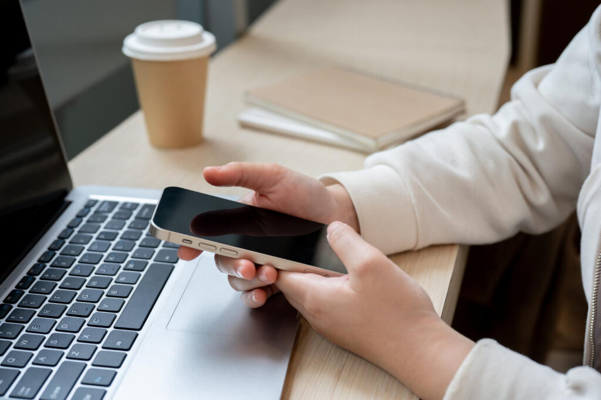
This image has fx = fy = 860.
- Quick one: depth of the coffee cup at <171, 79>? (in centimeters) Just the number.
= 80.2
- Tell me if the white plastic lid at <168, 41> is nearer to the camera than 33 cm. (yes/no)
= No.
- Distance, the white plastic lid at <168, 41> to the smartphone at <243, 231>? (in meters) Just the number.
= 0.255
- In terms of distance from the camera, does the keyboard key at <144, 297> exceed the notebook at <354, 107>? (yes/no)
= No.
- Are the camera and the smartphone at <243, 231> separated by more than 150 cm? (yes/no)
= No.
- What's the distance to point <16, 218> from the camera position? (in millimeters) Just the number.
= 663
